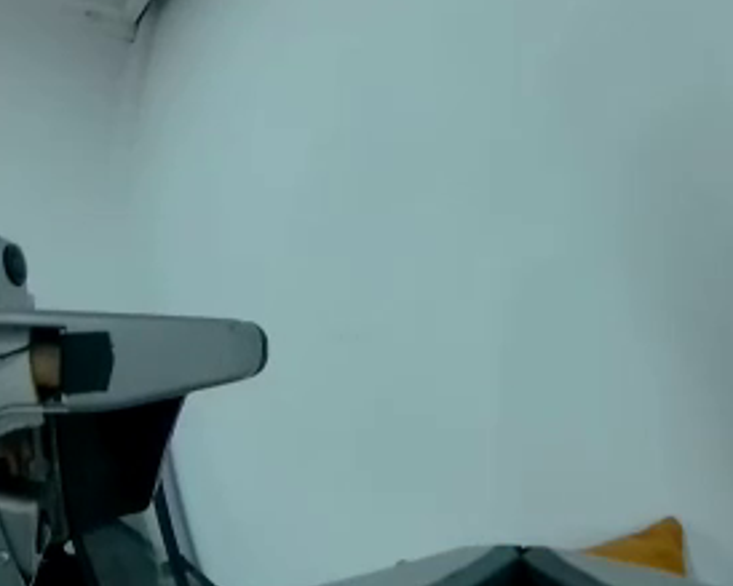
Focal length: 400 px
**Question:** Please tell me the depth of pixel (314, 408) as seen from the camera. Report lengths in inches.
**Answer:** About 32.4 inches.

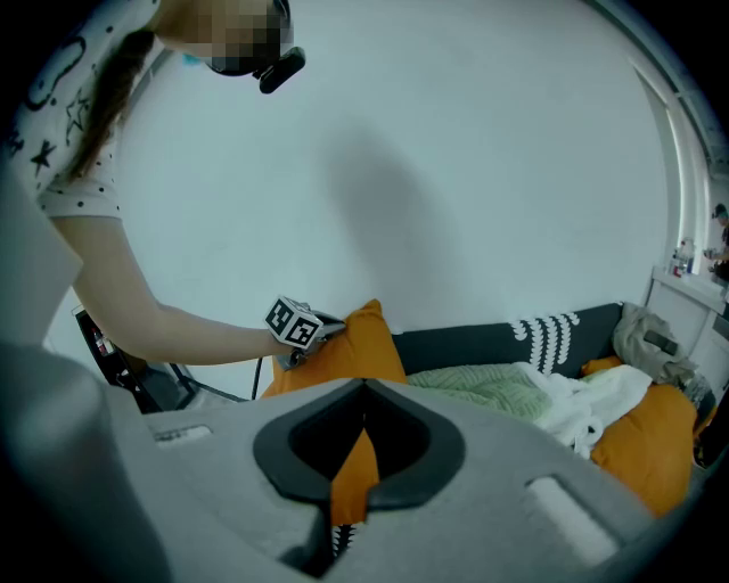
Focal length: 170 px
**Question:** Please tell me the depth of pixel (416, 173) as seen from the camera. Report lengths in inches.
**Answer:** About 14.9 inches.

